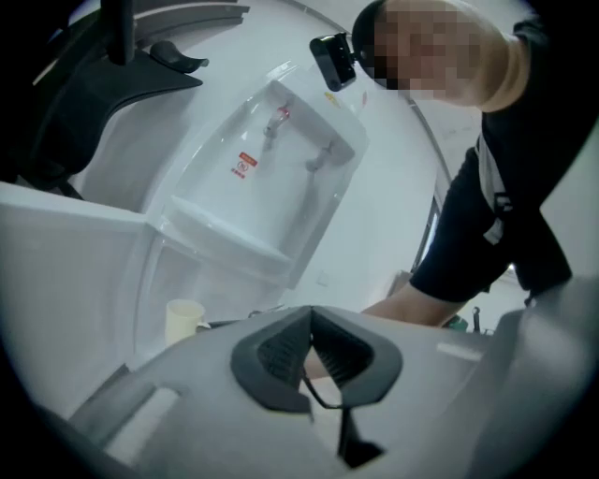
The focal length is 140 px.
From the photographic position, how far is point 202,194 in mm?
197

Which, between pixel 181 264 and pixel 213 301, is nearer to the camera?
pixel 181 264

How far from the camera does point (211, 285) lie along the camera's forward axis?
364 millimetres

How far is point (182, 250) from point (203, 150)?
0.608 feet

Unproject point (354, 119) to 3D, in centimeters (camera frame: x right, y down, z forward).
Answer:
(12.1, -28.7, 27.0)

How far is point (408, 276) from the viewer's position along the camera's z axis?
1074mm

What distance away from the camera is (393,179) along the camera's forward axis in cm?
103.1

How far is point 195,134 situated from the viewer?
154 millimetres

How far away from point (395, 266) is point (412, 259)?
1.243ft

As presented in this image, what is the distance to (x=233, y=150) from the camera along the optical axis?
20.7cm

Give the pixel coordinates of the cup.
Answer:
(184, 321)

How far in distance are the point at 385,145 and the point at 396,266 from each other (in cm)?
108.4

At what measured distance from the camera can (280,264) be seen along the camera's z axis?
23.7 cm

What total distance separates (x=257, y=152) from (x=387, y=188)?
3.620 ft

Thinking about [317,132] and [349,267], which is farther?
[349,267]

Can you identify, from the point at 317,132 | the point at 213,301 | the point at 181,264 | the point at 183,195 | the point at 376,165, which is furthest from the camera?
the point at 376,165

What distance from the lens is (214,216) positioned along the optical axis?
21.1 cm

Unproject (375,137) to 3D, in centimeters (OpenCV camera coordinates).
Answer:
(56.7, -79.5, 90.8)
